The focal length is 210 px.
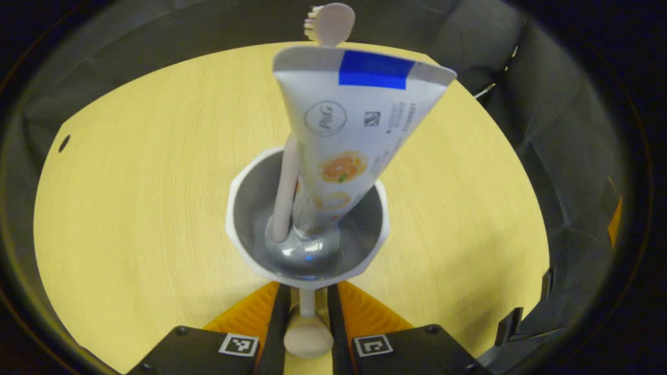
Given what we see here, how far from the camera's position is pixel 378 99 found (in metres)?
0.046

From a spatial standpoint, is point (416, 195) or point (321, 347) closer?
point (321, 347)

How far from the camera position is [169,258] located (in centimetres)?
16.1

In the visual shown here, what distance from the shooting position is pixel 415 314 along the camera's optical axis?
7.03 inches

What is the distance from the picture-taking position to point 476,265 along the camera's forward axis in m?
0.212

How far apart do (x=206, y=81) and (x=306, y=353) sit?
41.6cm

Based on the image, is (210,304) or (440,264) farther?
(440,264)

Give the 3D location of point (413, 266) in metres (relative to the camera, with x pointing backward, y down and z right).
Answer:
(-0.201, 0.095, 0.089)

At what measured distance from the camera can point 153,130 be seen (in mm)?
219

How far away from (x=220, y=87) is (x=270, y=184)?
0.274 m

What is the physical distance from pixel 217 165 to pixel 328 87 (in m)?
0.216

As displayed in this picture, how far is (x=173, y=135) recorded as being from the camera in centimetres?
22.0

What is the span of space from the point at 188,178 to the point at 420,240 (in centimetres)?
27.8

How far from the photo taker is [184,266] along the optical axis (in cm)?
16.1

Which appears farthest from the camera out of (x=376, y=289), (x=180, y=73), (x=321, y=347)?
(x=180, y=73)

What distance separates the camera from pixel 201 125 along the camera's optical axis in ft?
0.760

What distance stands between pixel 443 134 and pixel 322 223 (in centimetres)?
27.6

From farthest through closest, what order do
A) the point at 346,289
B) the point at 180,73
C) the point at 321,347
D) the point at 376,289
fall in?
1. the point at 180,73
2. the point at 376,289
3. the point at 346,289
4. the point at 321,347

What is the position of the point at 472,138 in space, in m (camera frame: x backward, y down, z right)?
(-0.300, -0.100, 0.247)

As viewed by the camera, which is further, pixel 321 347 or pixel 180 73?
pixel 180 73

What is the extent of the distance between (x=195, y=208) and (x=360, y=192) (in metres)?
0.191

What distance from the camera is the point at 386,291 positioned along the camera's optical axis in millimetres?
186

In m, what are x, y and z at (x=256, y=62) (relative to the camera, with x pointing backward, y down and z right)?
(-0.304, -0.269, -0.134)
